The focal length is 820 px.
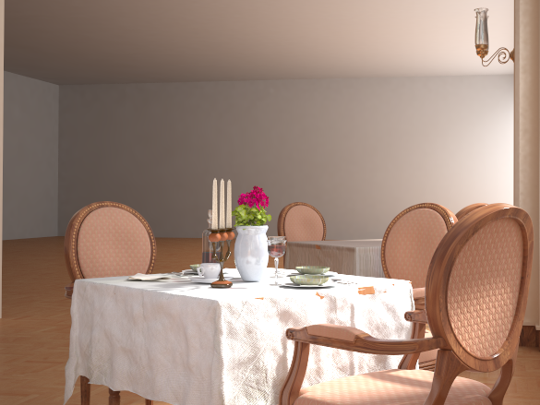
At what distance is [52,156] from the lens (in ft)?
72.2

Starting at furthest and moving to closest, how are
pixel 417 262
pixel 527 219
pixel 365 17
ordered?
1. pixel 365 17
2. pixel 417 262
3. pixel 527 219

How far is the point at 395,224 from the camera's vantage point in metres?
3.35

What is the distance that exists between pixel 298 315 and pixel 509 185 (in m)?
17.7

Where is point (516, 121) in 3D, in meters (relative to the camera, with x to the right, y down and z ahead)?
(1.61, -0.53, 5.22)

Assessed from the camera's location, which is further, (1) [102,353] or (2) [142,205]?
(2) [142,205]

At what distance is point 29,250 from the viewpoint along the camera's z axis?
1584 cm

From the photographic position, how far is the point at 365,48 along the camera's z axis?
53.1 feet

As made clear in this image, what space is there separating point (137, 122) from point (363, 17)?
9663 millimetres

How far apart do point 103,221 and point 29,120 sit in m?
18.5

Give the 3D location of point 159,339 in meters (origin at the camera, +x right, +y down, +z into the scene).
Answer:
(-0.31, 0.38, 2.33)

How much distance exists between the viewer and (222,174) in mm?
21017

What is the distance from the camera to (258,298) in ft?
7.25

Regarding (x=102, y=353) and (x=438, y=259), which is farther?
(x=102, y=353)

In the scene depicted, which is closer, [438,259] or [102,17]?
[438,259]

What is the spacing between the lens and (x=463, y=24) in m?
13.8

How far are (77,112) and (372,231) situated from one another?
8466mm

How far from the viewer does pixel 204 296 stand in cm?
221

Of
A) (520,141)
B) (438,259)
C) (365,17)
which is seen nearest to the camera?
(438,259)

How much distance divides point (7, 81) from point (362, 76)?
8.45 m

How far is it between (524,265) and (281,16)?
1191 cm

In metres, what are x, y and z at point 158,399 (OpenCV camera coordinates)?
(-0.31, 0.55, 2.32)

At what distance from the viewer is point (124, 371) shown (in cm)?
247
